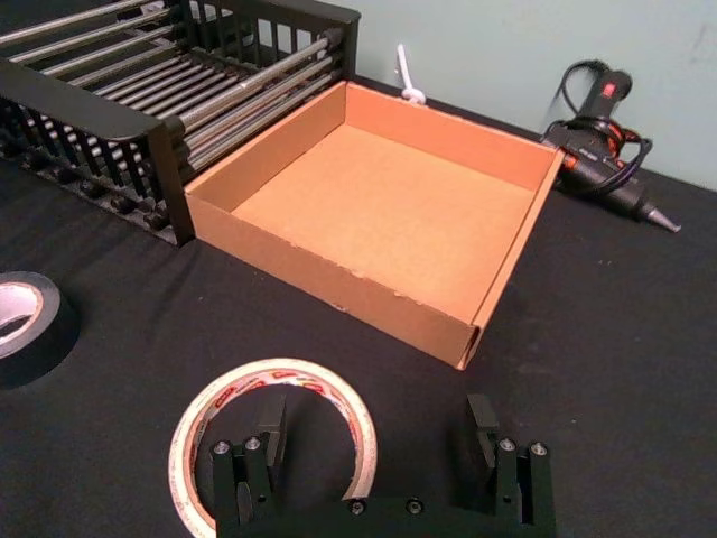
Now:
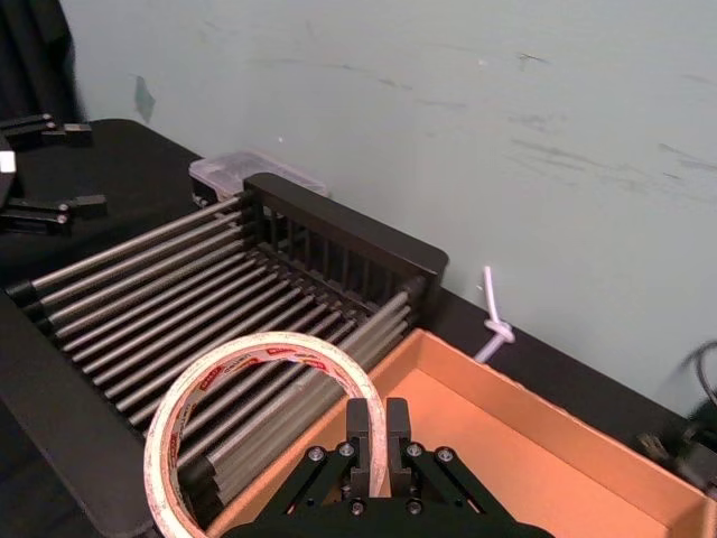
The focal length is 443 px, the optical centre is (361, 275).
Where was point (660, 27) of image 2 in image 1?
out of view
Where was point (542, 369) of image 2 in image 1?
hidden
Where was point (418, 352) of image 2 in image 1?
[345, 104]
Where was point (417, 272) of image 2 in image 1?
[333, 25]
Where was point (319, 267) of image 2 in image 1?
[251, 59]
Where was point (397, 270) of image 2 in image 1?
[315, 28]
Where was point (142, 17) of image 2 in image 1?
out of view
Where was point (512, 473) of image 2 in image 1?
[423, 174]
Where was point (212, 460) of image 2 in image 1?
[180, 119]
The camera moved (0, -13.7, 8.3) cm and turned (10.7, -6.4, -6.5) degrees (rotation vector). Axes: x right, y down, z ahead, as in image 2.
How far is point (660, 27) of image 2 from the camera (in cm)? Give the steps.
Match in image 1: out of view, so can't triangulate
Depth ≈ 25.7 cm
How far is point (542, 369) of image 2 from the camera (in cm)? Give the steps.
Match in image 1: hidden, so can't triangulate
Depth ≈ 36.5 cm
